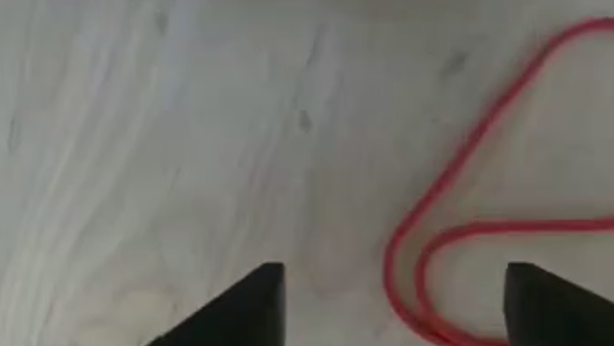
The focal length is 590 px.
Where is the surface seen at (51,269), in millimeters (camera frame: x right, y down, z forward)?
(-60, 23, 141)

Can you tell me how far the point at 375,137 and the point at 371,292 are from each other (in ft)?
0.11

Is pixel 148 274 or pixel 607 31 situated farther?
pixel 148 274

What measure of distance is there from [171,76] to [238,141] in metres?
0.02

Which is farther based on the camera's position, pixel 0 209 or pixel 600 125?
pixel 0 209

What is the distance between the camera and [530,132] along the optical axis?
11.5 centimetres

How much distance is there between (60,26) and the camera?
131 mm

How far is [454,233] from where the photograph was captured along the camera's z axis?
12.1 cm

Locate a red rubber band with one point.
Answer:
[550,193]

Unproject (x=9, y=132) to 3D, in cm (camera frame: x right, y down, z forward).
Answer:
(-6.8, -0.9, 13.7)

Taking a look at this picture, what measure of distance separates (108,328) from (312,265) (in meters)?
0.05

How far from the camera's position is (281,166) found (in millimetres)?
126

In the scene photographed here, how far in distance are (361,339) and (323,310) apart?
0.035 ft

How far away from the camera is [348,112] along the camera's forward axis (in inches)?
4.79

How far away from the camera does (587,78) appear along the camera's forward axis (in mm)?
112

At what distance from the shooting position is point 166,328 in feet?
0.45

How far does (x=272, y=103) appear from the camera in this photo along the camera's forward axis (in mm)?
124
